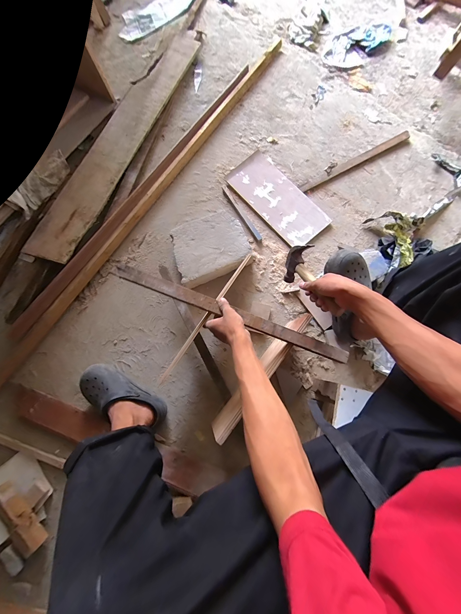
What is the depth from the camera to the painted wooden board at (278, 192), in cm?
84.2
